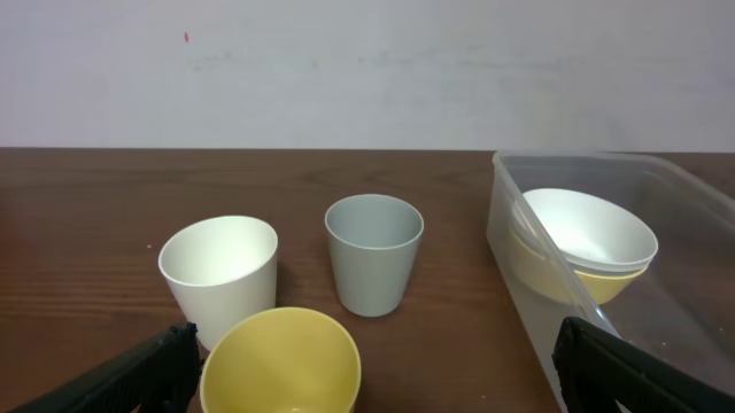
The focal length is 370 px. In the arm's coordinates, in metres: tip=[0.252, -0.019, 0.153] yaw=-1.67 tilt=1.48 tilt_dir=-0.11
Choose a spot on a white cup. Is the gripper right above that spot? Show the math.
White cup: pixel (218, 256)
Spot straight below the gripper: below the picture
Gap right in the picture: about -0.110 m
Gap up in the picture: about 0.166 m
Picture right, in the arm's axes = (cos(yaw), sin(yaw)) = (cos(-1.67), sin(-1.67)) = (-0.099, -0.995)
Picture up, in the arm's axes = (-sin(yaw), cos(yaw)) = (0.995, -0.099)
Move = gap right * picture right + gap up * picture up = -0.110 * (-0.099, -0.995) + 0.166 * (0.995, -0.099) = (0.176, 0.093) m
Target = tip + move = (0.252, -0.019) + (0.176, 0.093) = (0.428, 0.074) m
Length of the move = sqrt(0.176^2 + 0.093^2) = 0.199 m
Lined up (within 0.02 m)? 0.199 >= 0.02, so no
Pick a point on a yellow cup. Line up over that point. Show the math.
Yellow cup: pixel (281, 366)
Spot straight below the gripper: below the picture
Gap right in the picture: about -0.044 m
Gap up in the picture: about 0.079 m
Picture right, in the arm's axes = (cos(yaw), sin(yaw)) = (cos(-1.67), sin(-1.67)) = (-0.099, -0.995)
Picture up, in the arm's axes = (-sin(yaw), cos(yaw)) = (0.995, -0.099)
Move = gap right * picture right + gap up * picture up = -0.044 * (-0.099, -0.995) + 0.079 * (0.995, -0.099) = (0.083, 0.036) m
Target = tip + move = (0.252, -0.019) + (0.083, 0.036) = (0.335, 0.017) m
Length of the move = sqrt(0.083^2 + 0.036^2) = 0.090 m
Lined up before moving (within 0.02 m)? 0.090 >= 0.02, so no
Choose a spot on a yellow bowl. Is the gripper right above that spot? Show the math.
Yellow bowl: pixel (534, 269)
Spot straight below the gripper: below the picture
Gap right in the picture: about 0.128 m
Gap up in the picture: about 0.145 m
Picture right, in the arm's axes = (cos(yaw), sin(yaw)) = (cos(-1.67), sin(-1.67)) = (-0.099, -0.995)
Picture up, in the arm's axes = (-sin(yaw), cos(yaw)) = (0.995, -0.099)
Move = gap right * picture right + gap up * picture up = 0.128 * (-0.099, -0.995) + 0.145 * (0.995, -0.099) = (0.132, -0.142) m
Target = tip + move = (0.252, -0.019) + (0.132, -0.142) = (0.384, -0.161) m
Length of the move = sqrt(0.132^2 + (-0.142)^2) = 0.194 m
Lined up (within 0.02 m)? 0.194 >= 0.02, so no
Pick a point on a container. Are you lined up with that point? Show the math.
Container: pixel (670, 314)
Spot straight below the gripper: below the picture
Gap right in the picture: about 0.279 m
Gap up in the picture: about 0.166 m
Picture right, in the arm's axes = (cos(yaw), sin(yaw)) = (cos(-1.67), sin(-1.67)) = (-0.099, -0.995)
Picture up, in the arm's axes = (-sin(yaw), cos(yaw)) = (0.995, -0.099)
Move = gap right * picture right + gap up * picture up = 0.279 * (-0.099, -0.995) + 0.166 * (0.995, -0.099) = (0.138, -0.294) m
Target = tip + move = (0.252, -0.019) + (0.138, -0.294) = (0.390, -0.313) m
Length of the move = sqrt(0.138^2 + (-0.294)^2) = 0.325 m
Lined up (within 0.02 m)? 0.325 >= 0.02, so no
